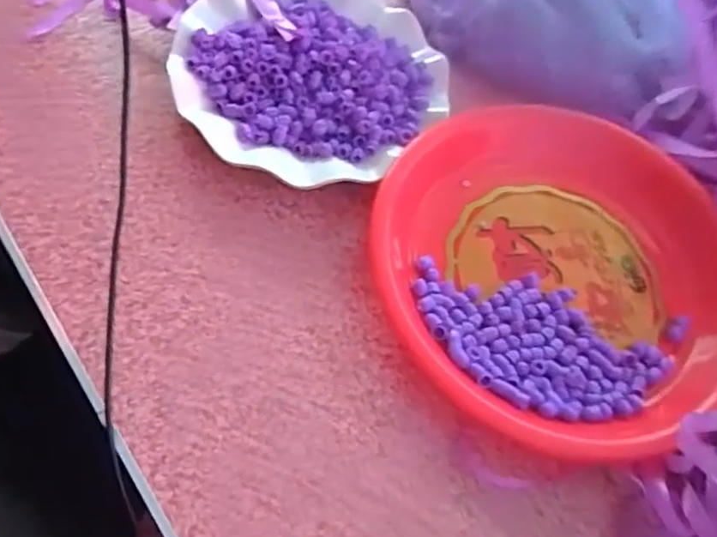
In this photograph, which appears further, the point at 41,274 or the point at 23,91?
the point at 23,91

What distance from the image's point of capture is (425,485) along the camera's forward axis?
0.322m

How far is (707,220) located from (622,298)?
82 millimetres

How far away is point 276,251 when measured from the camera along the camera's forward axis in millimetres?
378

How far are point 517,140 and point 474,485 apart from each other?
8.97 inches

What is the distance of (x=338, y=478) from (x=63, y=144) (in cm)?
26.7

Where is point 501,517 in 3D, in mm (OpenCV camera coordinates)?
(73, 129, 320)

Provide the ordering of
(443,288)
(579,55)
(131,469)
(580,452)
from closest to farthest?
(131,469)
(580,452)
(443,288)
(579,55)

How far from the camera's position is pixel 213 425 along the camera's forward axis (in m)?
0.314

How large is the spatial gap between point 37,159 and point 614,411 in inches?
14.64

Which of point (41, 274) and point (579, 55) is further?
point (579, 55)

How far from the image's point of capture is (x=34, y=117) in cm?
39.4

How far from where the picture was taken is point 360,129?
0.412 meters

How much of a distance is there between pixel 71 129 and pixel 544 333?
318 mm

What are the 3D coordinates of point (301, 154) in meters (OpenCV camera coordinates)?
(-0.038, -0.072, 0.407)

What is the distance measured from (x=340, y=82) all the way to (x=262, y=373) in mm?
203

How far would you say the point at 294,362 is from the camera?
342 millimetres

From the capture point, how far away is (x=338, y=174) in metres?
0.389

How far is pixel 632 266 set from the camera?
0.415 metres

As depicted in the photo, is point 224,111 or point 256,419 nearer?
point 256,419

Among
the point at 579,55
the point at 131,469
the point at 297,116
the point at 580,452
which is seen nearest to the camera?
the point at 131,469

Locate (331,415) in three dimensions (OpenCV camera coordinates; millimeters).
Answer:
(-15, 80, 331)

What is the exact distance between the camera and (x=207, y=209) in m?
0.384
